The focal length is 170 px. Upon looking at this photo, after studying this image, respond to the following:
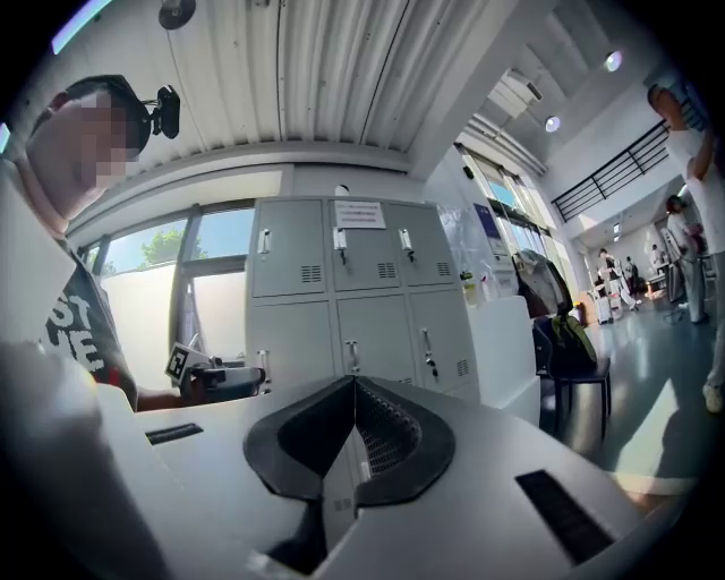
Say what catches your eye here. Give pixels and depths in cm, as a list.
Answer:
- lockers (363, 284): 62.9 cm

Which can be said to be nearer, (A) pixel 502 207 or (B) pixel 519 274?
(B) pixel 519 274

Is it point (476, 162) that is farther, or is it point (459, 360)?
point (476, 162)

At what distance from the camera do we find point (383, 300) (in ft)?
2.07

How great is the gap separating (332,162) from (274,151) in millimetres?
508

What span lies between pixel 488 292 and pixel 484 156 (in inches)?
182.96

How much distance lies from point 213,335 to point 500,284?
2691mm

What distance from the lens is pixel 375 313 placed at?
612 millimetres

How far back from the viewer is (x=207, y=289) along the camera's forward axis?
1172 millimetres

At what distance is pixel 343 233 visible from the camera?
66.8cm

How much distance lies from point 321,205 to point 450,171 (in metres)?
2.07

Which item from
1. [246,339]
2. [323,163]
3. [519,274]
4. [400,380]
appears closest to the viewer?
[246,339]

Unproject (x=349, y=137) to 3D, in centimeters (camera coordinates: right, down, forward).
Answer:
(-9.2, -143.1, 126.1)

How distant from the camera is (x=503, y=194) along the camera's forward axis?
2.55 metres

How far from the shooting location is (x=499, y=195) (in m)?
2.47

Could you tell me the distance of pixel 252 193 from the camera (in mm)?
1319

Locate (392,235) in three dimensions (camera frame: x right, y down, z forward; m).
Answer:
(0.144, -0.253, 0.721)

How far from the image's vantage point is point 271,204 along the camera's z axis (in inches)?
24.99
